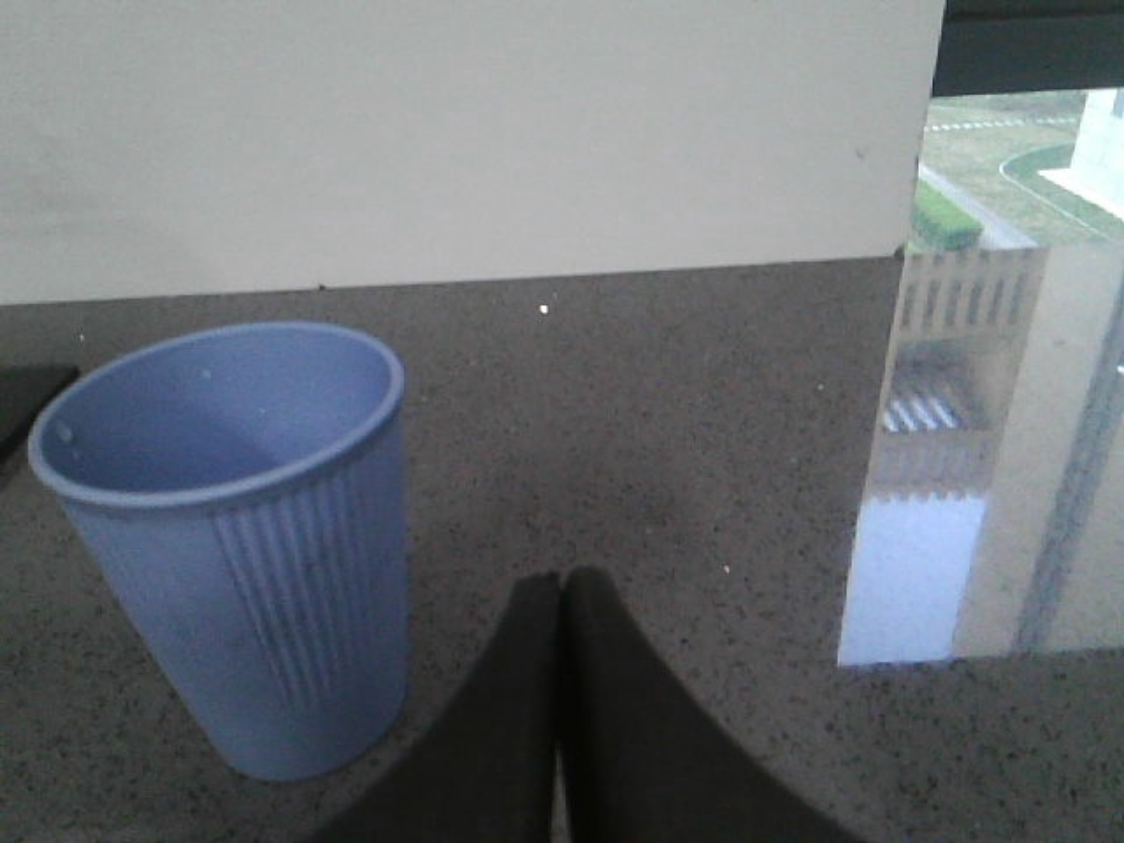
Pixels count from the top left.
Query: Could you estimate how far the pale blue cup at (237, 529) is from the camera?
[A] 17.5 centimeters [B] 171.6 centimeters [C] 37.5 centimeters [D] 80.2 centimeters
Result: A
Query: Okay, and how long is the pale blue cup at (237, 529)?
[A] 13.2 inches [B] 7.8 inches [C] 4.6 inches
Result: C
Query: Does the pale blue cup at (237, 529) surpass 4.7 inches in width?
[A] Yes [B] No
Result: B
